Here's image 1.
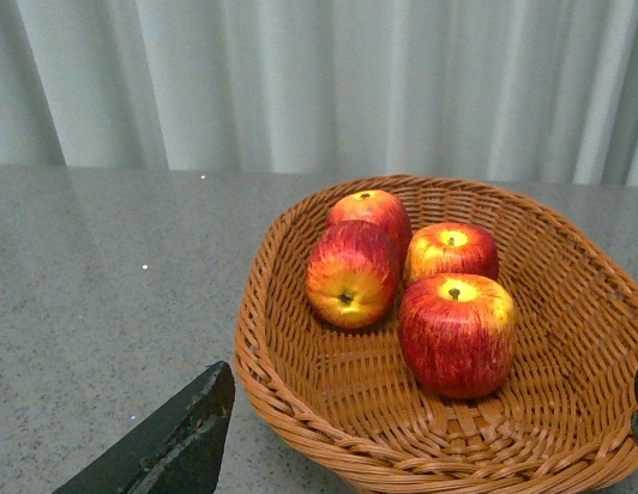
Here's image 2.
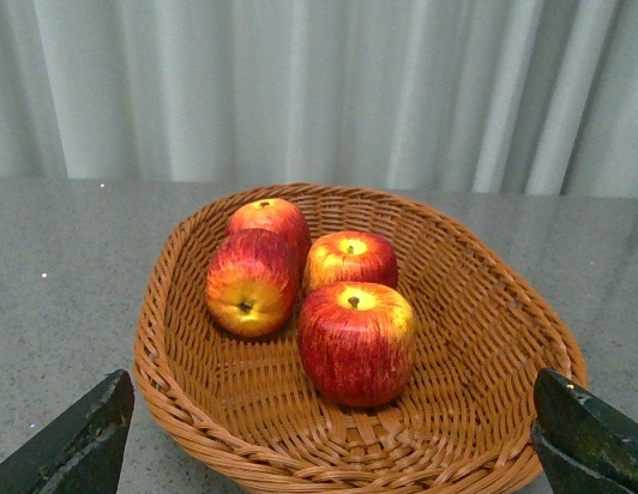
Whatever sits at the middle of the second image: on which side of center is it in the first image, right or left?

Right

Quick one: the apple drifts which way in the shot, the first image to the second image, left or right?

Left

